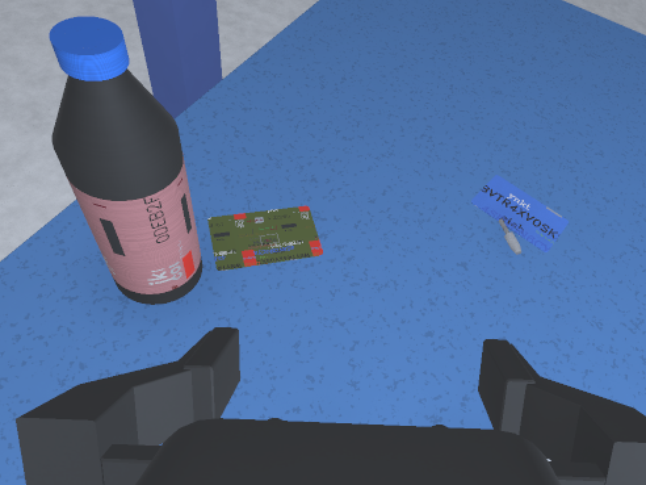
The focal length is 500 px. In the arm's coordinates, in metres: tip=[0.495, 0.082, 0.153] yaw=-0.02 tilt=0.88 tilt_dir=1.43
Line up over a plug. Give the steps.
Plug: at (511, 238)
Spot straight below the gripper: (320, 465)
Error right in the picture ~ 0.158 m
Error up in the picture ~ 0.212 m
Picture right, in the arm's axes = (cos(yaw), sin(yaw)) = (cos(-0.02), sin(-0.02)) = (1.000, -0.020)
Picture up, in the arm's axes = (-sin(yaw), cos(yaw)) = (0.020, 1.000)
Move = error right * picture right + error up * picture up = 0.158 * (1.000, -0.020) + 0.212 * (0.020, 1.000) = (0.162, 0.209) m
Target = tip + move = (0.495, 0.082) + (0.162, 0.209) = (0.657, 0.291) m
Length of the move = sqrt(0.162**2 + 0.209**2) = 0.264 m
Already lined up (within 0.02 m)? 0.264 >= 0.02, so no
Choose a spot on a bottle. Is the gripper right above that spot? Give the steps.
Bottle: at (124, 164)
Spot straight below the gripper: (320, 465)
Error right in the picture ~ -0.119 m
Error up in the picture ~ 0.115 m
Picture right, in the arm's axes = (cos(yaw), sin(yaw)) = (cos(-0.02), sin(-0.02)) = (1.000, -0.020)
Picture up, in the arm's axes = (-sin(yaw), cos(yaw)) = (0.020, 1.000)
Move = error right * picture right + error up * picture up = -0.119 * (1.000, -0.020) + 0.115 * (0.020, 1.000) = (-0.117, 0.117) m
Target = tip + move = (0.495, 0.082) + (-0.117, 0.117) = (0.378, 0.199) m
Length of the move = sqrt((-0.117)**2 + 0.117**2) = 0.165 m
Lined up (within 0.02 m)? 0.165 >= 0.02, so no
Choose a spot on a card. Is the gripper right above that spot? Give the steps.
Card: at (263, 237)
Spot straight below the gripper: (320, 465)
Error right in the picture ~ -0.060 m
Error up in the picture ~ 0.183 m
Picture right, in the arm's axes = (cos(yaw), sin(yaw)) = (cos(-0.02), sin(-0.02)) = (1.000, -0.020)
Picture up, in the arm's axes = (-sin(yaw), cos(yaw)) = (0.020, 1.000)
Move = error right * picture right + error up * picture up = -0.060 * (1.000, -0.020) + 0.183 * (0.020, 1.000) = (-0.056, 0.184) m
Target = tip + move = (0.495, 0.082) + (-0.056, 0.184) = (0.439, 0.266) m
Length of the move = sqrt((-0.056)**2 + 0.184**2) = 0.192 m
Lined up (within 0.02 m)? 0.192 >= 0.02, so no
